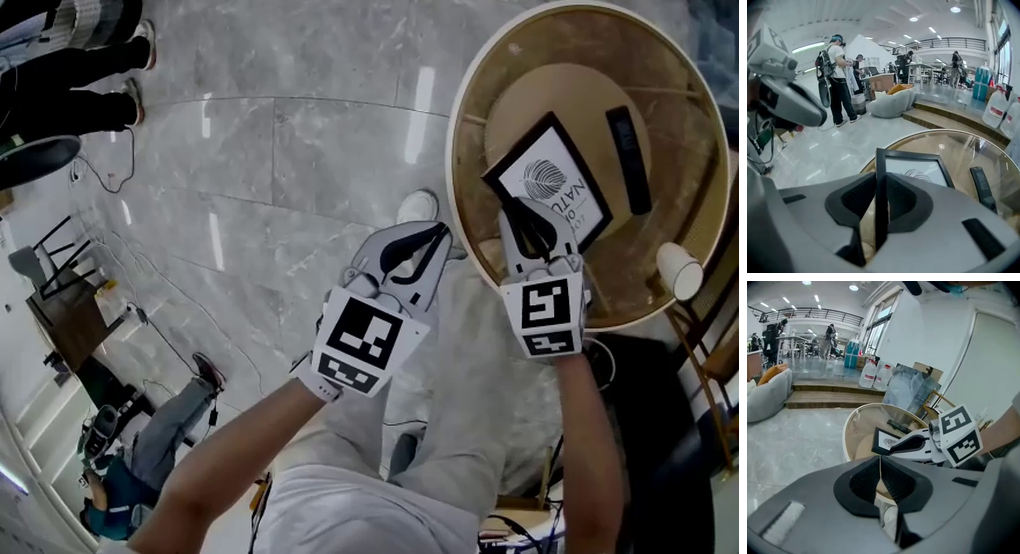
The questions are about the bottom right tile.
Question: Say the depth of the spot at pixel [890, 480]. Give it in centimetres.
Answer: The spot at pixel [890, 480] has a depth from the camera of 8.0 centimetres.

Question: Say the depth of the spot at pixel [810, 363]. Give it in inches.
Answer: The distance from the camera to the spot at pixel [810, 363] is 61.4 inches.

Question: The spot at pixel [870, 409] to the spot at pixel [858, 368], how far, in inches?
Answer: Going straight from the spot at pixel [870, 409] to the spot at pixel [858, 368] covers 113.6 inches.

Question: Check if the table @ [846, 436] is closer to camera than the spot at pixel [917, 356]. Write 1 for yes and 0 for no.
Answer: 1

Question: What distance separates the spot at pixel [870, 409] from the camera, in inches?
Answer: The distance between the lens and the spot at pixel [870, 409] is 20.5 inches.

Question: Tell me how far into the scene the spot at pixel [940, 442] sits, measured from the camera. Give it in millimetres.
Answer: The distance between the lens and the spot at pixel [940, 442] is 116 millimetres.

